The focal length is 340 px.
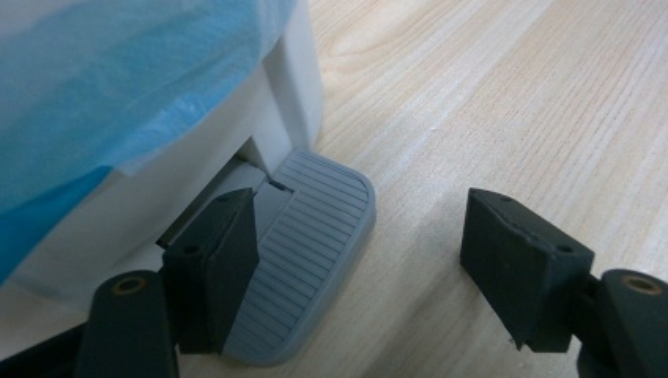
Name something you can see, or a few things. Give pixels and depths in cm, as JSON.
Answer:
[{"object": "grey ribbed pedal", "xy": [311, 249], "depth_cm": 11.2}]

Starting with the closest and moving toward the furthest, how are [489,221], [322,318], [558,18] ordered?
1. [489,221]
2. [322,318]
3. [558,18]

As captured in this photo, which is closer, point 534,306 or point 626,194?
point 534,306

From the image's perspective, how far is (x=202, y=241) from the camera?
0.07m

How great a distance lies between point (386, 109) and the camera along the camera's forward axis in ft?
0.48

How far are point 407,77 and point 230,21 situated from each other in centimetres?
10.9

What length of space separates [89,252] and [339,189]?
2.92 inches

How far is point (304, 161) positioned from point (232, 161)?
26mm

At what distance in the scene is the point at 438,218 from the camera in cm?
11.8

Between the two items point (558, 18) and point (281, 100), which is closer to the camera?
point (281, 100)

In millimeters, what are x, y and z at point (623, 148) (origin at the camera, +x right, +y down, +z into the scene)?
(103, -15, 121)

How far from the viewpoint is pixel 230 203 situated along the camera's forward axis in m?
0.09

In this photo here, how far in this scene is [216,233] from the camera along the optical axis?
7.1 centimetres

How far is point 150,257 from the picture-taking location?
8.1cm

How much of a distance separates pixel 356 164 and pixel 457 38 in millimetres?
87

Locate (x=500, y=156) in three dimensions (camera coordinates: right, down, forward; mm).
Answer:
(62, -12, 127)

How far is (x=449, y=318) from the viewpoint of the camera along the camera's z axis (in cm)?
10.1

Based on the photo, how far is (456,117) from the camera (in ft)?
0.46
